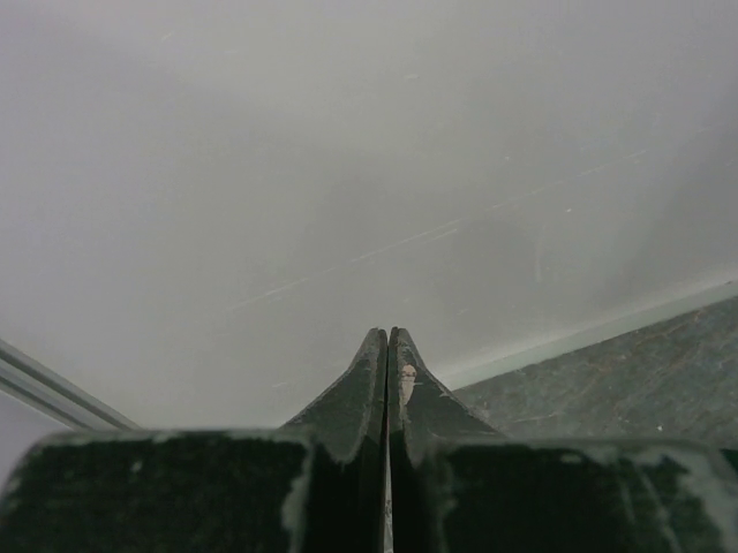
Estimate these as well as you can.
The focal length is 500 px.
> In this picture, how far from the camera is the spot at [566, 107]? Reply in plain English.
The spot at [566, 107] sits 42.4 cm from the camera.
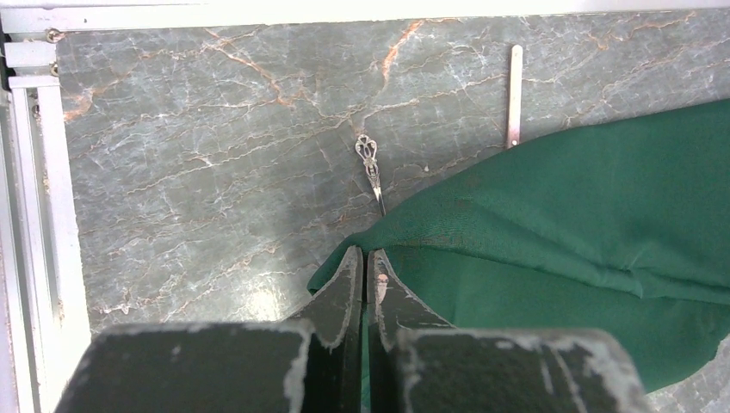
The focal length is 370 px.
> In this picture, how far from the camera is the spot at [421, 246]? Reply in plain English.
The spot at [421, 246] sits 34.3 cm from the camera.
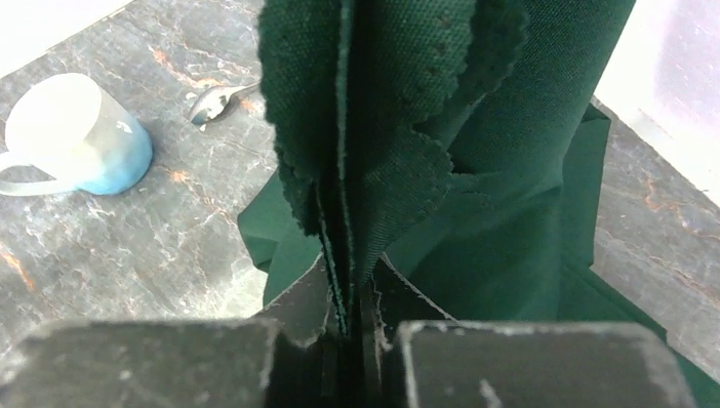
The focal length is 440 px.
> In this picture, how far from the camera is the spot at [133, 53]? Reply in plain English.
The spot at [133, 53] sits 51.0 cm from the camera.
